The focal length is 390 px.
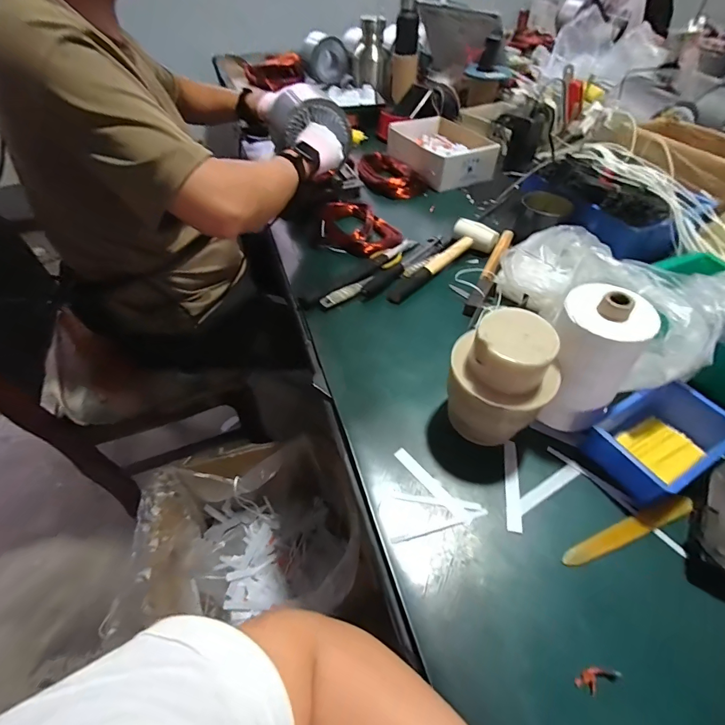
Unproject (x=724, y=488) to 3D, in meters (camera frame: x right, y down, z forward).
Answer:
(0.387, 0.135, 0.415)

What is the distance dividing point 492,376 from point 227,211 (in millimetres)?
433

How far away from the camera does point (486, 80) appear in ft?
4.125

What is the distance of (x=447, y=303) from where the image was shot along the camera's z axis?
64.8 cm

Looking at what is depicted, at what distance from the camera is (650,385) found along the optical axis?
0.452 metres

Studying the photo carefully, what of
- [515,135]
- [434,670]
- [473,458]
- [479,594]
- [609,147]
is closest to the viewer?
[434,670]

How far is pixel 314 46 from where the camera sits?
1.539 meters

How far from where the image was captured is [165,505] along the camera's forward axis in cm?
76.1

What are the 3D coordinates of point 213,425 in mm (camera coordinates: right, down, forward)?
(-593, 251, 1544)

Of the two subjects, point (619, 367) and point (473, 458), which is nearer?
point (619, 367)

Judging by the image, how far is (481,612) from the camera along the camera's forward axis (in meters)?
0.365

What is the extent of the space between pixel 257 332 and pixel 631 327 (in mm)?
751

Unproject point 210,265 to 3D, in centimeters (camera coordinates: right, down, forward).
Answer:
(-32.6, -20.8, 83.5)

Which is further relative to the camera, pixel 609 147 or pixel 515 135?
pixel 515 135

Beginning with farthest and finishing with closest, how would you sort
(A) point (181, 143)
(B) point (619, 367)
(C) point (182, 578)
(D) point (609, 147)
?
(D) point (609, 147) → (C) point (182, 578) → (A) point (181, 143) → (B) point (619, 367)

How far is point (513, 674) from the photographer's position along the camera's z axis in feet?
1.105

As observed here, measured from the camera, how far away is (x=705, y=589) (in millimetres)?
373

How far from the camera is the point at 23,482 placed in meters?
1.341

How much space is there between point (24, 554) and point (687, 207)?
188.0 centimetres

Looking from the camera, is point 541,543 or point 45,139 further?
point 45,139

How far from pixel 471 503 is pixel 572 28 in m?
2.205

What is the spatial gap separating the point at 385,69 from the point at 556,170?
92.2 cm

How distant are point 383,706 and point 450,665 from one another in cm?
11.7
